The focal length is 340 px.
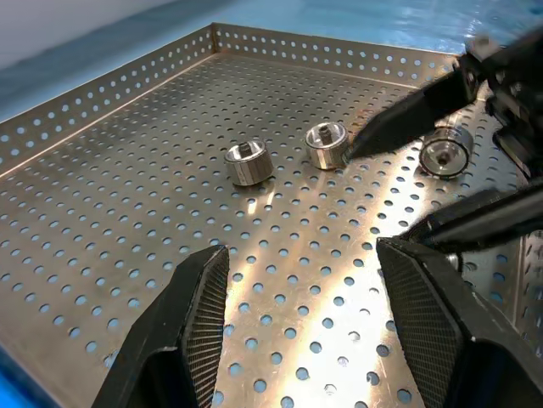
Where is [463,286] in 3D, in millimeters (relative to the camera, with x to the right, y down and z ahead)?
(41, 17, 71)

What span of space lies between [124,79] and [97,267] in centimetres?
24.9

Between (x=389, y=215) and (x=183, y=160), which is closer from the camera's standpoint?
(x=389, y=215)

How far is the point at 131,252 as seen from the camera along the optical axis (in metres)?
0.245

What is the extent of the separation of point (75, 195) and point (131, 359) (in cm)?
27.7

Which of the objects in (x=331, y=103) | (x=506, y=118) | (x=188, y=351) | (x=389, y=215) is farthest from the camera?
(x=331, y=103)

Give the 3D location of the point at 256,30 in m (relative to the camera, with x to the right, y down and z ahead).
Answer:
(-0.019, -0.236, 0.447)

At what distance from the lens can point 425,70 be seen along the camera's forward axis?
1.254ft

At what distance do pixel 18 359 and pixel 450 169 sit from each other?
0.321m

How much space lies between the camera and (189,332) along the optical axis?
0.221 ft

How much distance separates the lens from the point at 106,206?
28.0 centimetres

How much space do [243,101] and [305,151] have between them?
0.121 meters

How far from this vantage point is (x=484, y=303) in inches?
2.60

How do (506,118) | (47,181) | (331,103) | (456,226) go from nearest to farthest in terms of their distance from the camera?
(456,226)
(506,118)
(47,181)
(331,103)

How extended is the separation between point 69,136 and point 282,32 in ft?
0.937

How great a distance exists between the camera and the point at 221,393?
173mm

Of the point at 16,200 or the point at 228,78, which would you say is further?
the point at 228,78

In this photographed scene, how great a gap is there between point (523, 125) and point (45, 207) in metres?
0.336

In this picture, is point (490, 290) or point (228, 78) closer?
point (490, 290)

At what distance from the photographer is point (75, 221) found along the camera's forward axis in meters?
0.270

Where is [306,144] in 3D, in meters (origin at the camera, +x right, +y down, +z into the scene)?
(0.031, -0.053, 0.288)

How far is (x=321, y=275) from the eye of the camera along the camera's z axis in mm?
219

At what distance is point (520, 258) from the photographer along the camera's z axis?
0.706 ft
